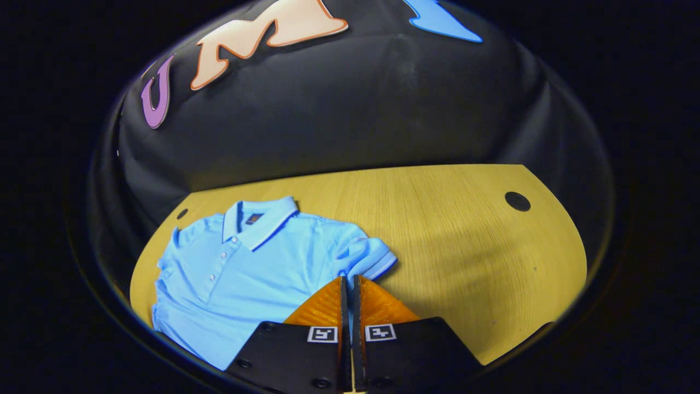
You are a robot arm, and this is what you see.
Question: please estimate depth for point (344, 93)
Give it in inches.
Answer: 9.8 in

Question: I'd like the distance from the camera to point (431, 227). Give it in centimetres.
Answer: 20.4 cm

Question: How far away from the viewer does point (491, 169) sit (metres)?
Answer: 0.286 m

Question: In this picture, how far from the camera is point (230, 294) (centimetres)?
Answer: 15.8 cm

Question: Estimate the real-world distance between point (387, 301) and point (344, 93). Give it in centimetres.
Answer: 32.5 cm

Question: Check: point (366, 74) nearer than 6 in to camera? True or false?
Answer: False

